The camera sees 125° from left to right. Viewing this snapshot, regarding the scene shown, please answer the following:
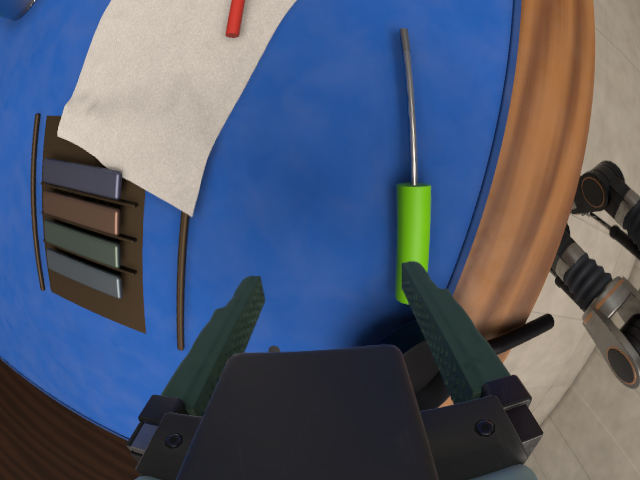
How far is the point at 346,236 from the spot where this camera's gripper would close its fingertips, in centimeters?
9.1

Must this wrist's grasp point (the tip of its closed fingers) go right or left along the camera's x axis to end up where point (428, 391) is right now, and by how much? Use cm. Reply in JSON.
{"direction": "right", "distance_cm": 12.4}

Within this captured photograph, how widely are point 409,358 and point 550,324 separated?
19.9cm

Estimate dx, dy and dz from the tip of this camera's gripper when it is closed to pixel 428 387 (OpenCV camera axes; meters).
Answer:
(0.125, 0.154, 0.141)

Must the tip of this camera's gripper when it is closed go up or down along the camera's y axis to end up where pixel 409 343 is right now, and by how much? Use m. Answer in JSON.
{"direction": "down", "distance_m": 0.061}

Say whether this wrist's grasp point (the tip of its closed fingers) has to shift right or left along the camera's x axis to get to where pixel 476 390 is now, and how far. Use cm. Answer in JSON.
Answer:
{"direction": "right", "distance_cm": 3.7}

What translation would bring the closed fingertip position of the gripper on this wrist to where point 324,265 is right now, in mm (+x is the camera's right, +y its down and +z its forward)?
(-3, -2, 93)

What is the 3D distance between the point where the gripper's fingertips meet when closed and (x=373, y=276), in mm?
105

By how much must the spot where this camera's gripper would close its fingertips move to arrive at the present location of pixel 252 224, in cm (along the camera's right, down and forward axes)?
(-6.5, -3.8, 8.3)

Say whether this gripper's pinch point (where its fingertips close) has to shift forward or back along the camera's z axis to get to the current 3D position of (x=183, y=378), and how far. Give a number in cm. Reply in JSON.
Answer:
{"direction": "back", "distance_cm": 8.3}

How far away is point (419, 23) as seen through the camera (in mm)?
195

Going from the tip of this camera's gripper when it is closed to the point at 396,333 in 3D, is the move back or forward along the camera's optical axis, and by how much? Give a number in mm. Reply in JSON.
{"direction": "forward", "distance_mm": 77}

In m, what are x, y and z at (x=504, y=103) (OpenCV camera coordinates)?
(0.167, -0.124, 0.209)

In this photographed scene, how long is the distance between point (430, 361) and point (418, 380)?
29 mm

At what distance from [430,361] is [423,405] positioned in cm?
6.2

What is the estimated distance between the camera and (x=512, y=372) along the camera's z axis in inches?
48.99

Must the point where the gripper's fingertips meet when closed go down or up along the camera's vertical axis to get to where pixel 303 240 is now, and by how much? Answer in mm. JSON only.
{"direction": "up", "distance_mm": 24}

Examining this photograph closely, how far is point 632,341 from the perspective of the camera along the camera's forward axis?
0.967 ft

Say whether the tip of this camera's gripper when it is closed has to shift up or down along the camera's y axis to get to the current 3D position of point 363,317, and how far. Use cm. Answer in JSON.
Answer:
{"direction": "down", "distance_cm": 5.1}

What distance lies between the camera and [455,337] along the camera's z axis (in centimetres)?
9.0
